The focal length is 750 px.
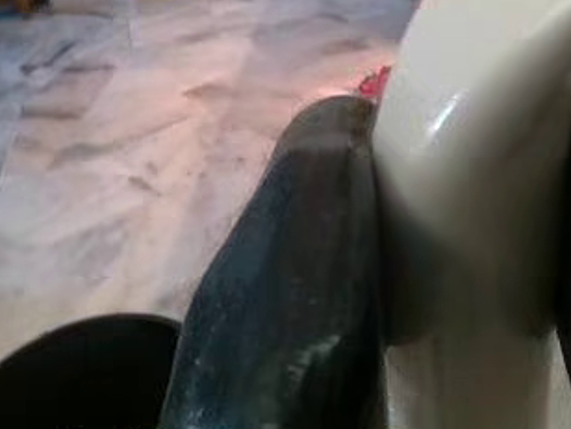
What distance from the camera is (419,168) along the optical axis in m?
0.068

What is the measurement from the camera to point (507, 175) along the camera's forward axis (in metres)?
0.066

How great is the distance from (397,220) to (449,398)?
1.06 inches

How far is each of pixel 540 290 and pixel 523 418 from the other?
1.06 inches

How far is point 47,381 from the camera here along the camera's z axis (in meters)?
0.933

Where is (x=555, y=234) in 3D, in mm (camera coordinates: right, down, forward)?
(26, 2, 72)

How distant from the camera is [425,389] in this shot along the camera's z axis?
0.089 metres

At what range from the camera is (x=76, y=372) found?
3.113 feet

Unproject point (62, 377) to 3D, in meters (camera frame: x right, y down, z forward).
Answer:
(-0.262, 0.189, 0.943)

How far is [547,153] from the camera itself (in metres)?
0.066

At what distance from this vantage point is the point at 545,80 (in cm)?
6.1

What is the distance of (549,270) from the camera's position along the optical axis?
7.5 centimetres

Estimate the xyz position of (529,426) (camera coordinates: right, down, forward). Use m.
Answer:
(0.032, 0.028, 0.100)

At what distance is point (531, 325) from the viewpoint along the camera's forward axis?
0.265ft
